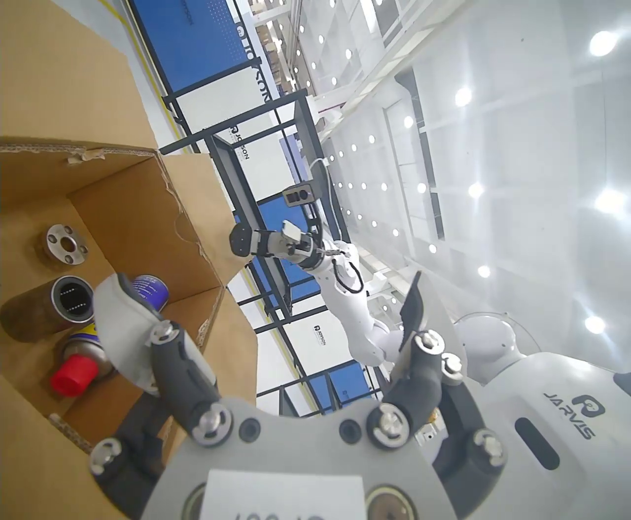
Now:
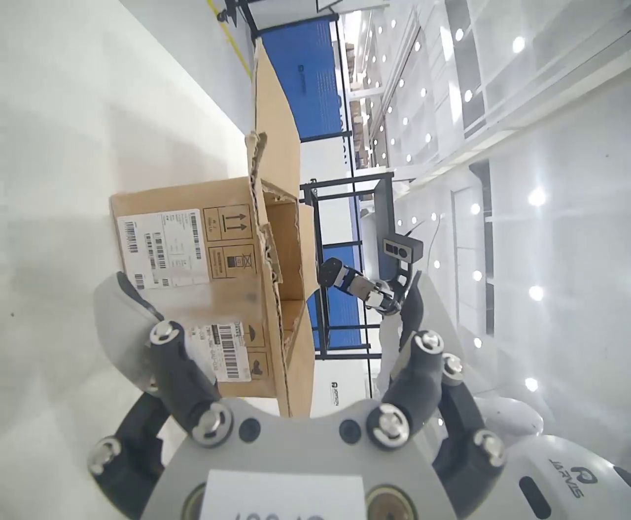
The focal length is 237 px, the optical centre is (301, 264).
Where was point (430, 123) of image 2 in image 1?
[347, 37]
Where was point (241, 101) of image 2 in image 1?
hidden
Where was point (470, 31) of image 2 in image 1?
out of view
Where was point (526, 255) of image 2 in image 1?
[463, 157]
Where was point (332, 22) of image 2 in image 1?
out of view
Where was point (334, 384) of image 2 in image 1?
[317, 327]
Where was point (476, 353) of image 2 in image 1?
[434, 258]
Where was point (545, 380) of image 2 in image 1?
[497, 268]
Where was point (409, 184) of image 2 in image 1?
[341, 110]
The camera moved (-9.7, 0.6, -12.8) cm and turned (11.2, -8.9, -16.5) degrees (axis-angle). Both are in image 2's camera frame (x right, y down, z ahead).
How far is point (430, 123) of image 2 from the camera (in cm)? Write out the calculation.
Match in image 1: (347, 37)
Lens distortion: too large to triangulate
Estimated depth: about 488.5 cm
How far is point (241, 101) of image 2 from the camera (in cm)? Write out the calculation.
Match in image 1: hidden, so can't triangulate
Estimated depth: about 245.3 cm
